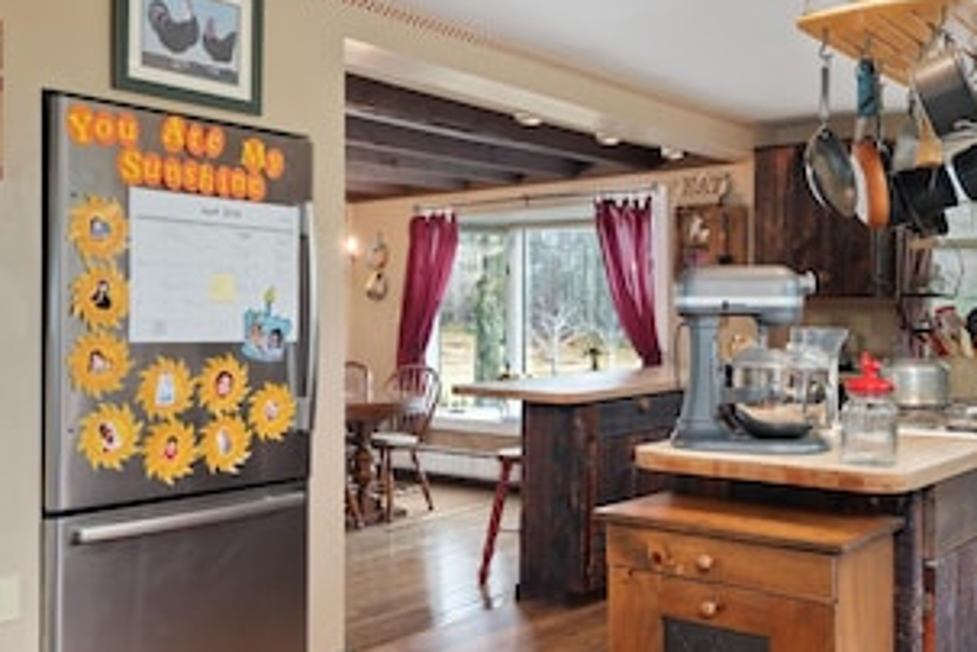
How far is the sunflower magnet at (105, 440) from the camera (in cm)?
284.0
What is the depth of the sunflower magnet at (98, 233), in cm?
282.8
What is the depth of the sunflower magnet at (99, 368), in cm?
282.3
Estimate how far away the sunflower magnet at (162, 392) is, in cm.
296.5
